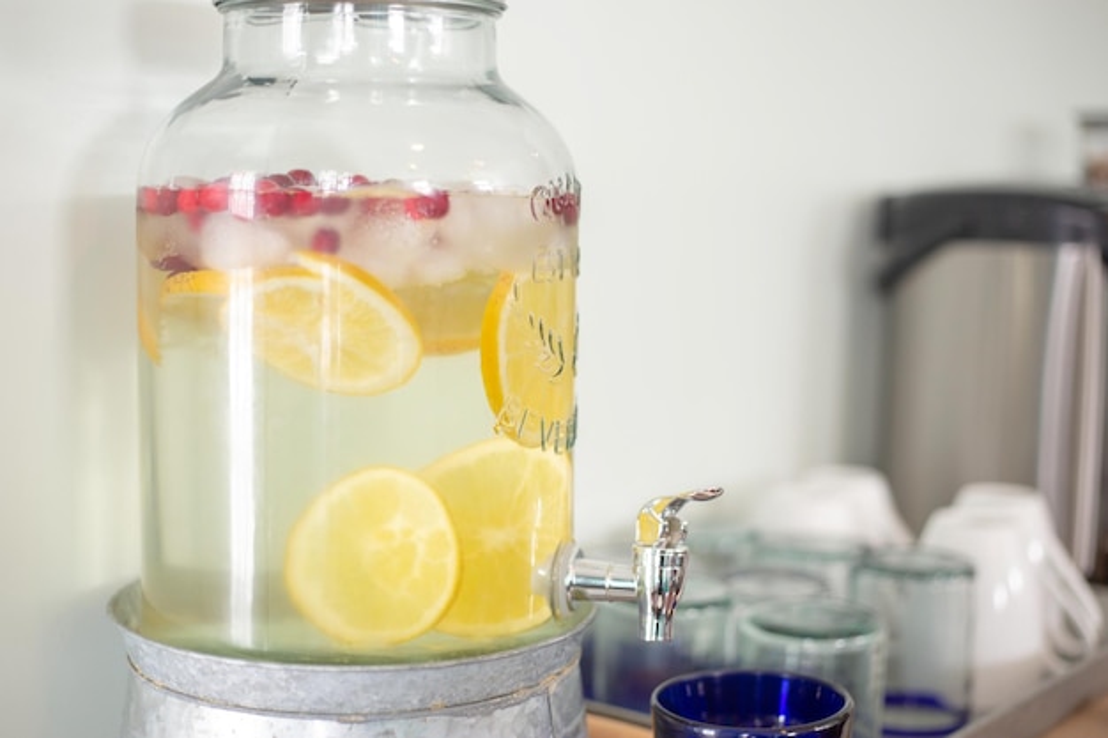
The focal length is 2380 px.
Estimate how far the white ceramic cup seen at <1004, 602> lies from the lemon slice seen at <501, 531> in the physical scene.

The distance of the lemon slice seen at <501, 531> from the white ceramic cup seen at <1004, 602> is about 41.8 cm.

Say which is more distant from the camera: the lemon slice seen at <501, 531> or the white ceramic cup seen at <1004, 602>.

Comparing how far the lemon slice seen at <501, 531> and the white ceramic cup seen at <1004, 602> are from the camera, the farther is the white ceramic cup.

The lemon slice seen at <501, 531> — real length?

The actual length of the lemon slice seen at <501, 531> is close to 7.0 cm.

